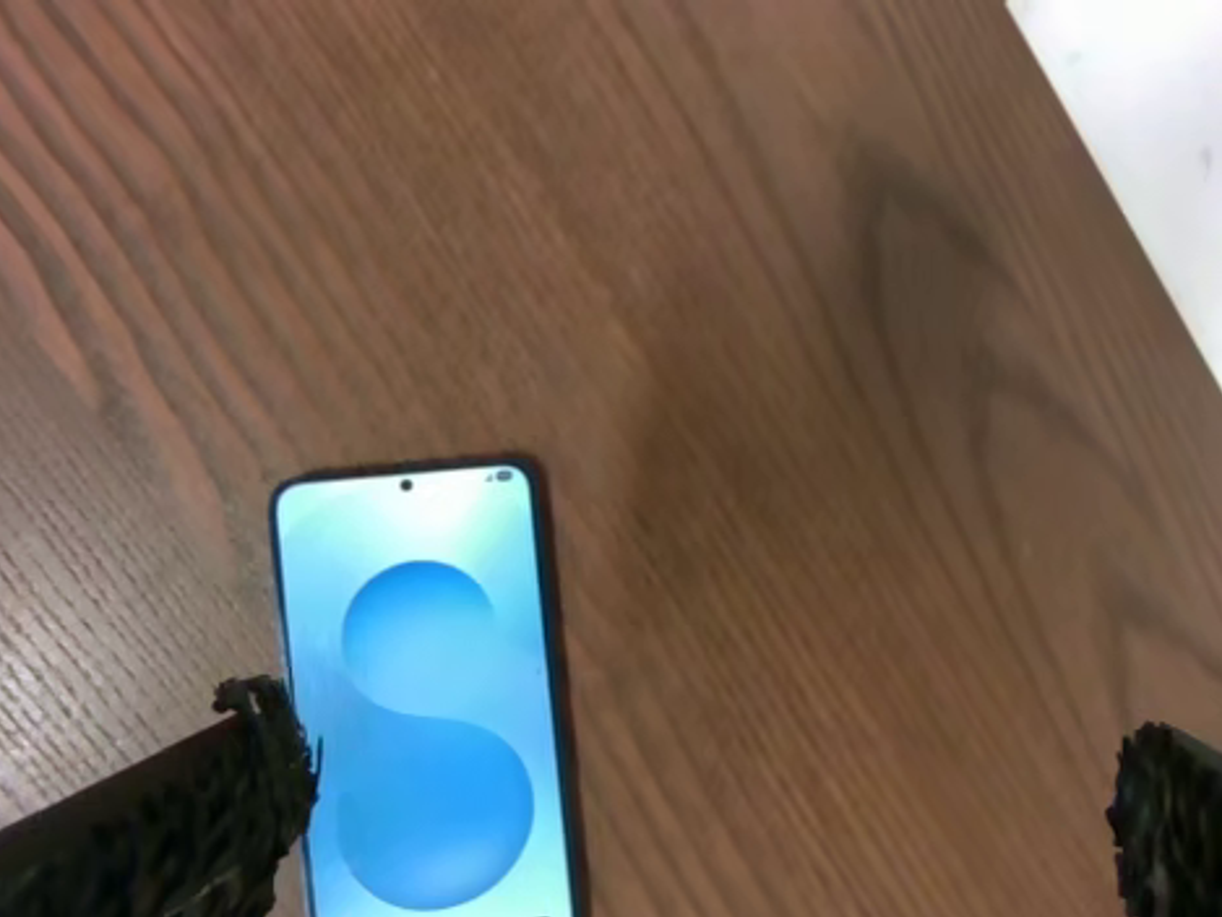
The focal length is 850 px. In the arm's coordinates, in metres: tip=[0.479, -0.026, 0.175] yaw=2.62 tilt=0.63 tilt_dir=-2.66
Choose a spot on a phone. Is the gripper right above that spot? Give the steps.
Phone: at (428, 704)
Where the gripper would land: (503, 614)
Gap right in the picture ≈ -0.020 m
Gap up in the picture ≈ -0.025 m
Picture right, in the arm's axes = (cos(yaw), sin(yaw)) = (cos(2.62), sin(2.62)) = (-0.867, 0.498)
Picture up, in the arm's axes = (-sin(yaw), cos(yaw)) = (-0.498, -0.867)
Move = gap right × picture right + gap up × picture up = -0.020 × (-0.867, 0.498) + (-0.025) × (-0.498, -0.867) = (0.030, 0.012) m
Goal = tip + move = (0.479, -0.026) + (0.030, 0.012) = (0.509, -0.014) m
Distance to move = √(0.030² + 0.012²) = 0.032 m
Lined up (within 0.02 m)? 0.032 ≥ 0.02, so no
